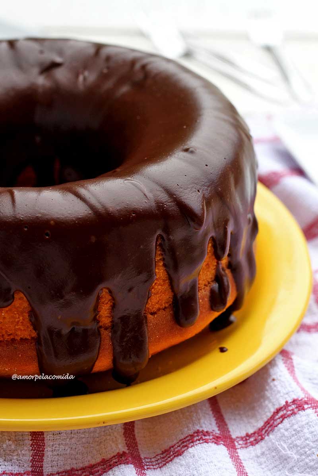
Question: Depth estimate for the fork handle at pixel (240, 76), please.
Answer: 0.82 meters

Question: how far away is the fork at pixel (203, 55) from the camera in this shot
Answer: 0.88 meters

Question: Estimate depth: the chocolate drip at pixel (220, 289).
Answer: 0.54 meters

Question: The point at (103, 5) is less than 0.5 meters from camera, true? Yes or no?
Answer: no

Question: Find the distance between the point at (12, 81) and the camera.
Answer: 0.60 meters

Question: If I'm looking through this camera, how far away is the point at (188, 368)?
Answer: 0.53 meters

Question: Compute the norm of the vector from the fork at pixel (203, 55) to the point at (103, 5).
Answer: 0.20 meters

